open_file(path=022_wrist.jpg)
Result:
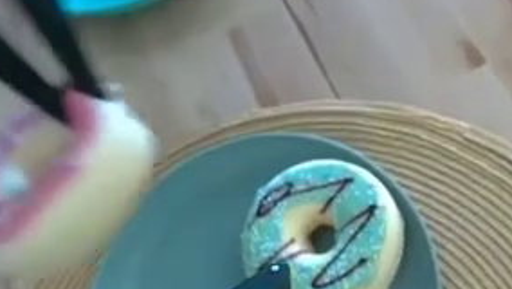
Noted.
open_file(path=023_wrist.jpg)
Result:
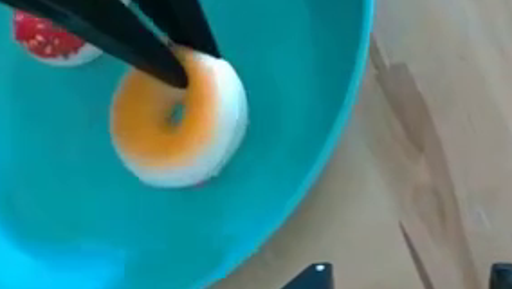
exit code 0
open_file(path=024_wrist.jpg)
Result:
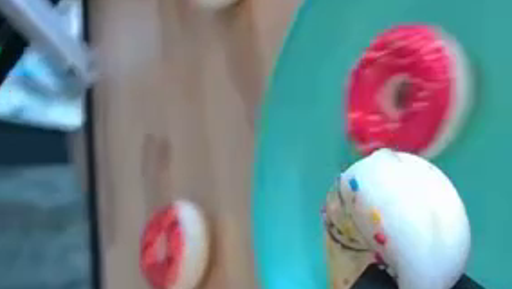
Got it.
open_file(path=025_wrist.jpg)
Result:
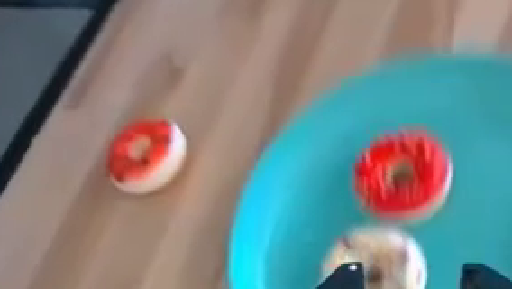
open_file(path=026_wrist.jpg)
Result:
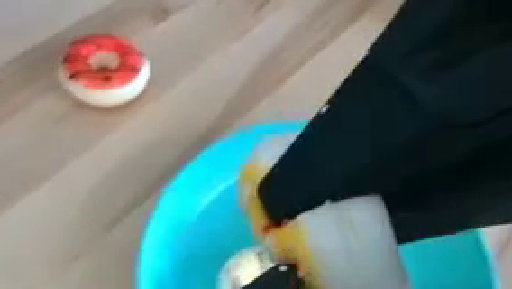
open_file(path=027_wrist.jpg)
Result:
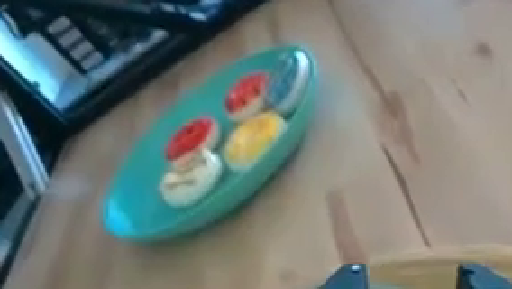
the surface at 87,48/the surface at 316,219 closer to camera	the surface at 316,219
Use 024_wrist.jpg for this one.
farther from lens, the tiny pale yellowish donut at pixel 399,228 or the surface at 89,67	the surface at 89,67
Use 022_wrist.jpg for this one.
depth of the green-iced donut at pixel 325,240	30 centimeters
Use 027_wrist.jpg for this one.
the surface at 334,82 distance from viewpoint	45 centimeters
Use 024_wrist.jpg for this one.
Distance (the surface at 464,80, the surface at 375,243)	11 centimeters
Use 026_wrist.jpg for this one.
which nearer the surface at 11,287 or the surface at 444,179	the surface at 444,179
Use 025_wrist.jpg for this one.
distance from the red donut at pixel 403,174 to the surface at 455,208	3 centimeters
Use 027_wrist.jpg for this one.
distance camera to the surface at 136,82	76 centimeters
